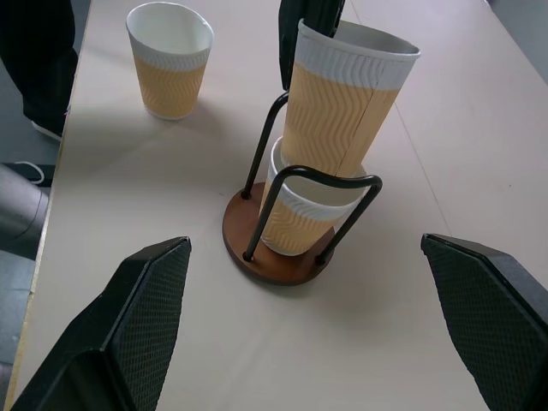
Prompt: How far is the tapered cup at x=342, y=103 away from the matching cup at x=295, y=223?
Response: It's about 9.0 cm.

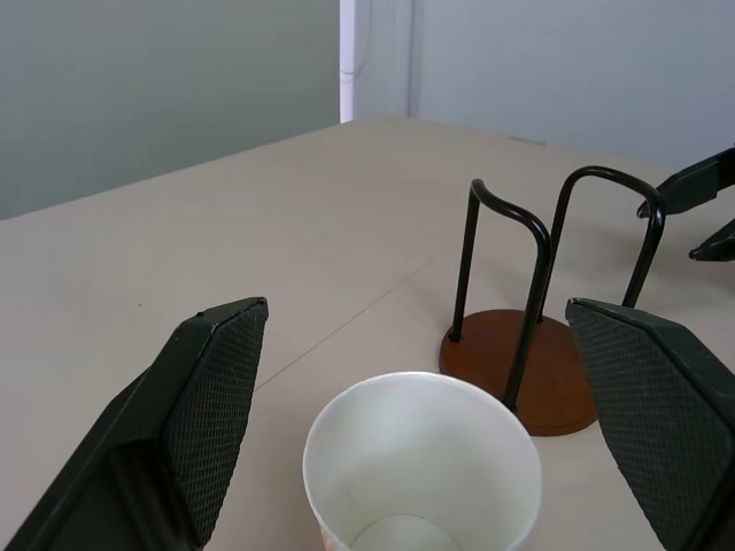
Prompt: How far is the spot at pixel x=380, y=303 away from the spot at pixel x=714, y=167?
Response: It's about 24.2 cm.

